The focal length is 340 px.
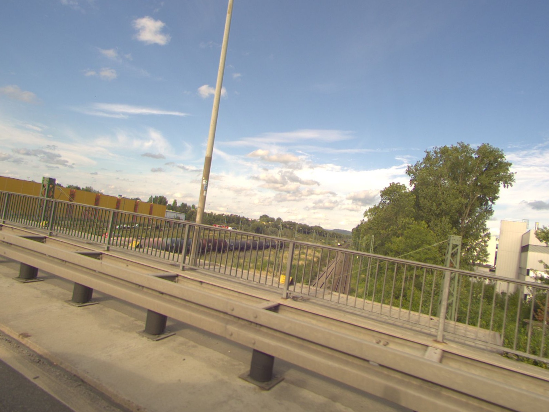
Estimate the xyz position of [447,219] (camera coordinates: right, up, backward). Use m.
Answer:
(39.48, -2.99, -75.23)

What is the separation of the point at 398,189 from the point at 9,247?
252ft

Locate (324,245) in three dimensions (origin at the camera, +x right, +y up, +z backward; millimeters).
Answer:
(850, -641, -5684)

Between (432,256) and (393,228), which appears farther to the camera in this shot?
(393,228)

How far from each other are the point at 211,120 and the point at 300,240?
342 cm

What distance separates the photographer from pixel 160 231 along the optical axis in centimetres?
751

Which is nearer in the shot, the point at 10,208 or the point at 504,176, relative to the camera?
the point at 10,208

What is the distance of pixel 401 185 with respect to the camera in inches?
3029

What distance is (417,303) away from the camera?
36892mm

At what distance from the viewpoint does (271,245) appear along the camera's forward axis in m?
6.01

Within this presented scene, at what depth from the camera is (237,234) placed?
21.1ft

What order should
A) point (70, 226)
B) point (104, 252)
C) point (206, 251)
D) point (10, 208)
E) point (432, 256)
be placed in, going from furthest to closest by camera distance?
1. point (432, 256)
2. point (10, 208)
3. point (70, 226)
4. point (104, 252)
5. point (206, 251)

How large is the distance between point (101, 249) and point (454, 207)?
265ft

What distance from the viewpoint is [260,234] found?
615 cm

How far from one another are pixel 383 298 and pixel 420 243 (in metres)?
13.9

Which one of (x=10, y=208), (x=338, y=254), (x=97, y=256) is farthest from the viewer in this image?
(x=10, y=208)

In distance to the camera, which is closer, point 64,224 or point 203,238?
point 203,238

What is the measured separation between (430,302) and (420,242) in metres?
27.6

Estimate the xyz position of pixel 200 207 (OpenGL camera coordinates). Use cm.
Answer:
(-159, -4, -738)

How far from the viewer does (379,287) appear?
65.7 metres

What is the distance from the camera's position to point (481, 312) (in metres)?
19.2

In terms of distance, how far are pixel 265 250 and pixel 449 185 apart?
82.6 meters

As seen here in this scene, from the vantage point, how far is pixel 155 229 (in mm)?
7556
